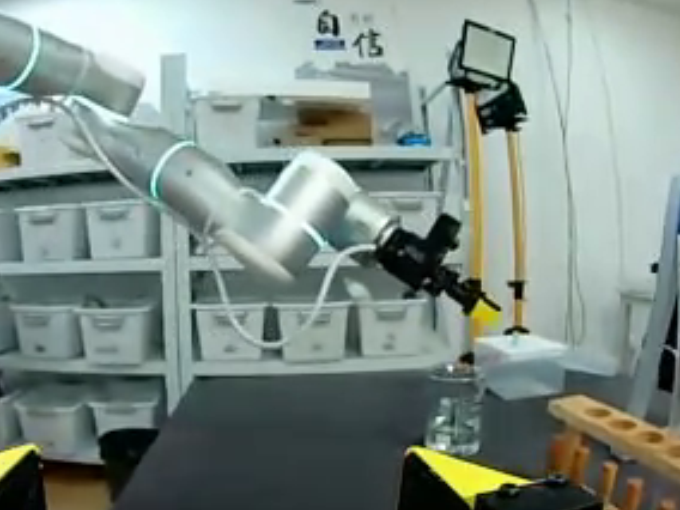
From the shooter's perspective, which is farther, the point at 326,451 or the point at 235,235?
the point at 235,235

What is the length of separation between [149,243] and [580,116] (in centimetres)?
248.4

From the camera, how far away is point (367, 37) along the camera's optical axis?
8.322 feet

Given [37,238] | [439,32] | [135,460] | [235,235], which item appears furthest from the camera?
[439,32]

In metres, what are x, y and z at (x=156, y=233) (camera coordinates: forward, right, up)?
(1.932, -0.730, 0.091)

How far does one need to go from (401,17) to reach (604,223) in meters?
1.629

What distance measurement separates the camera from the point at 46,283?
86.06 inches

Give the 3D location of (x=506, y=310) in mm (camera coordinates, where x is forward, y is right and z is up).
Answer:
(2551, 885, -274)

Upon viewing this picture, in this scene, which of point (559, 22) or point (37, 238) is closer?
point (37, 238)

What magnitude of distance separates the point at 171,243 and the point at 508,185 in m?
1.744

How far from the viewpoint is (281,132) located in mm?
2306

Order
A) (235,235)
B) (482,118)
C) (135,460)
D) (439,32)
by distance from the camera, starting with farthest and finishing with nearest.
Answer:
(439,32)
(482,118)
(135,460)
(235,235)

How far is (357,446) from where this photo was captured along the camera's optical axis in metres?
0.502

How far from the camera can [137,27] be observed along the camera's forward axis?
2.381 metres

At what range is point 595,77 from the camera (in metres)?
2.736

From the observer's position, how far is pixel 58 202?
2232 millimetres

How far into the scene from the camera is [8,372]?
2076mm

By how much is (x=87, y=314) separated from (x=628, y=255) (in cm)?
291.5

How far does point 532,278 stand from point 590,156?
836 mm

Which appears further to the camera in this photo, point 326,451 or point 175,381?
point 175,381

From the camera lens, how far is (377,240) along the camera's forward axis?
2.329 feet

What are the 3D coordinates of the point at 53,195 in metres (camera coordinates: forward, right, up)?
(2.232, -1.417, 0.319)

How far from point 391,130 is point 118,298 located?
1588 millimetres
